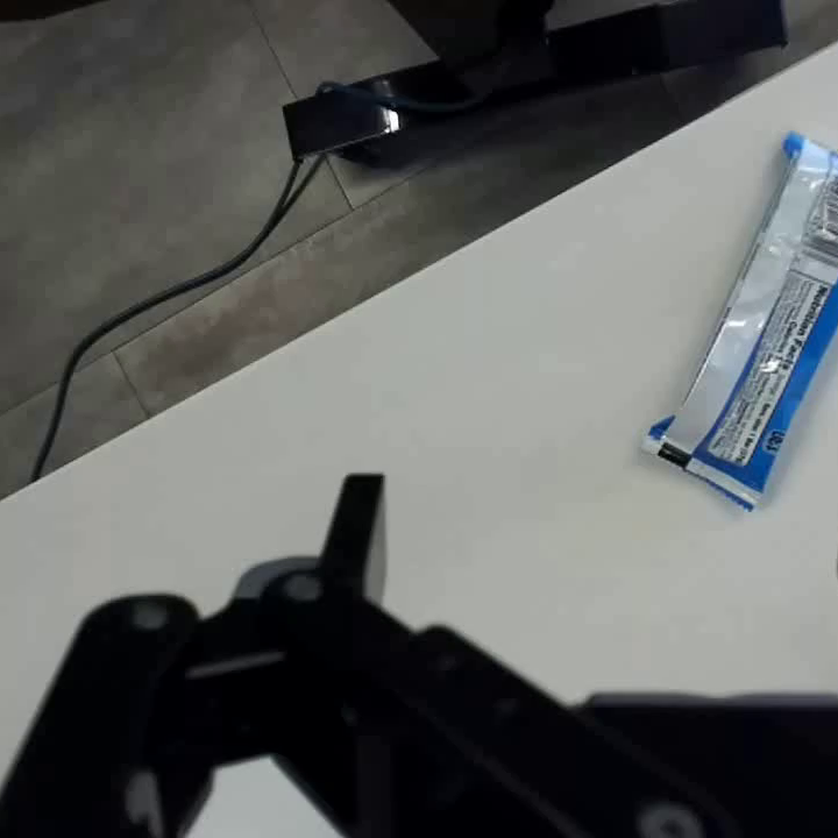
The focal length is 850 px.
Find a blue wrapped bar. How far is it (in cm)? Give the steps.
Location: (772, 326)
Endpoints: (727, 298), (829, 348)
Apparent span = sqrt((829 - 727)^2 + (348 - 298)^2) = 114 px
Actual span ≈ 4.6 cm
Depth = focal length * actual span / apparent span = 850 * 4.6 / 114 = 34.3 cm
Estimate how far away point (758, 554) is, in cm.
36.9
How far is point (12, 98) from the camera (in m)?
1.582
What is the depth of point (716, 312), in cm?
36.7
